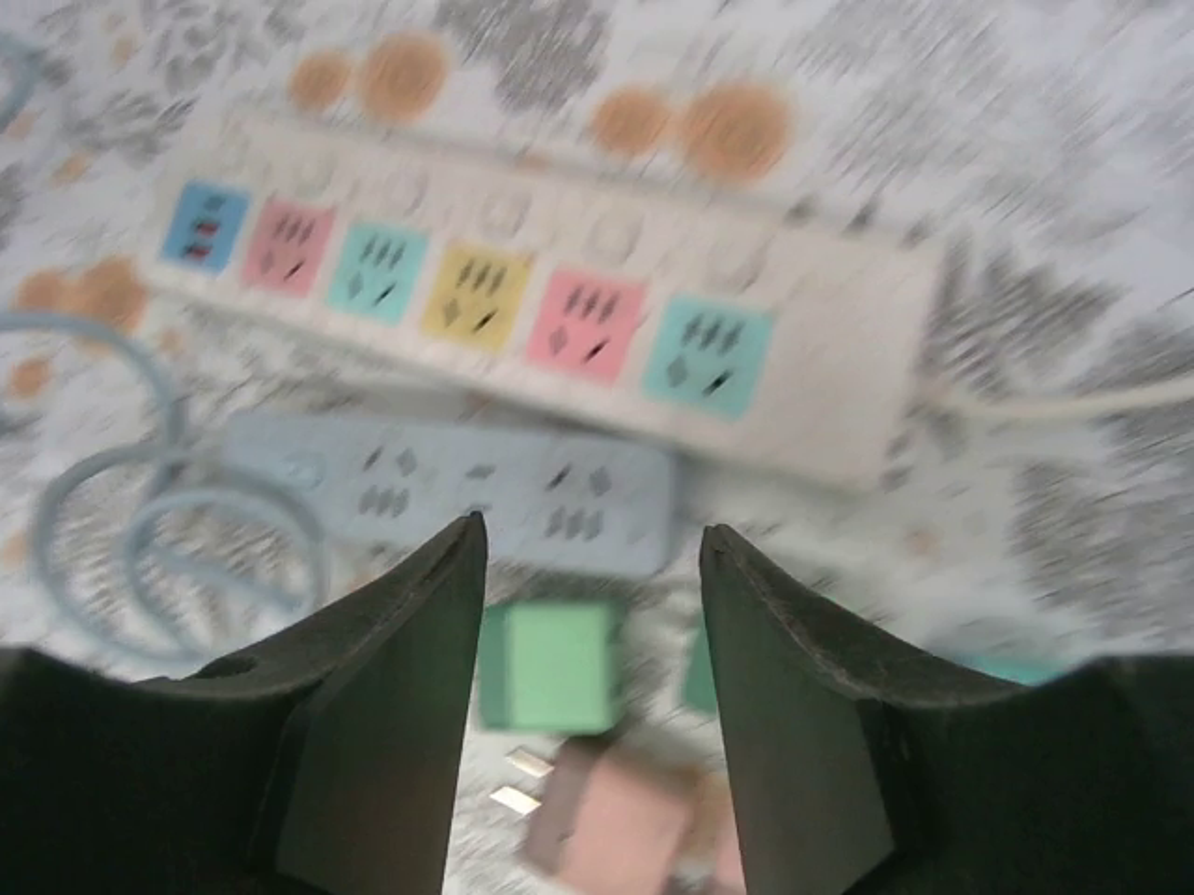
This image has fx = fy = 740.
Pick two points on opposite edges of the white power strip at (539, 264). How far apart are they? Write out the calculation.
True size ≈ 7.9 cm
Opposite edges: (510, 397), (560, 174)
Size in pixels = √((560 − 510)² + (397 − 174)²) = 229 px
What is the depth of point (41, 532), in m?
0.333
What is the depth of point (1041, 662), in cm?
22.2
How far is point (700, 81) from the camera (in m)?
0.277
